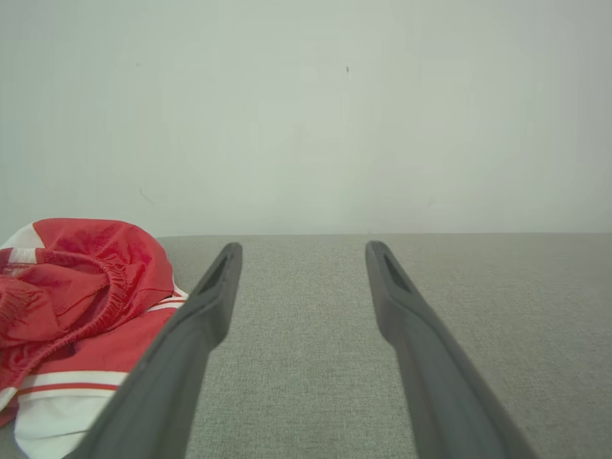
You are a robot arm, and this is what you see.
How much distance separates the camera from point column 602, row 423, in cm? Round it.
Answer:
Approximately 20 cm
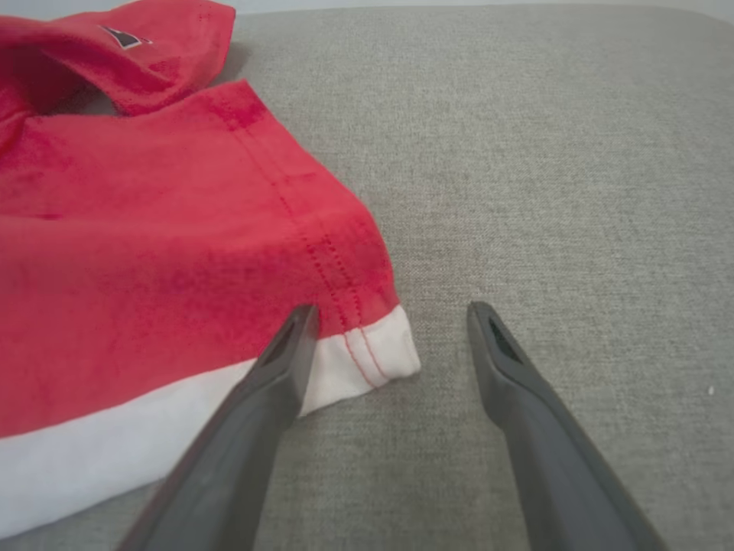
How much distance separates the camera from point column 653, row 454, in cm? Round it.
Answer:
Approximately 8 cm
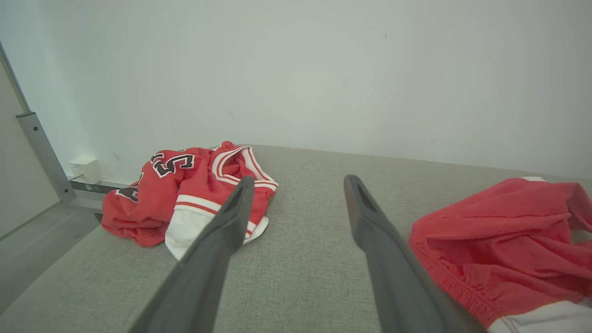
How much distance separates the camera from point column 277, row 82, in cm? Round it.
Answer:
Approximately 61 cm
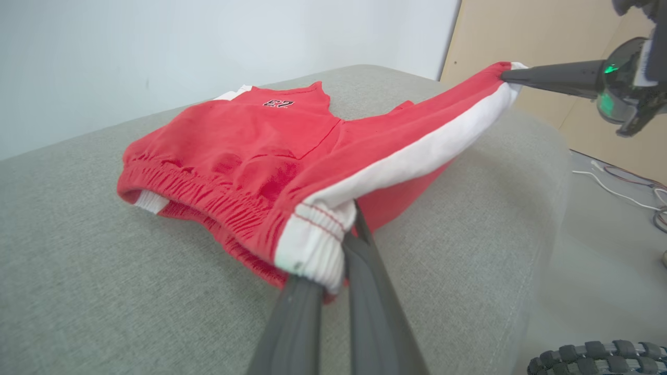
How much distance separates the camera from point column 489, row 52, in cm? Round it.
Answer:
Approximately 108 cm
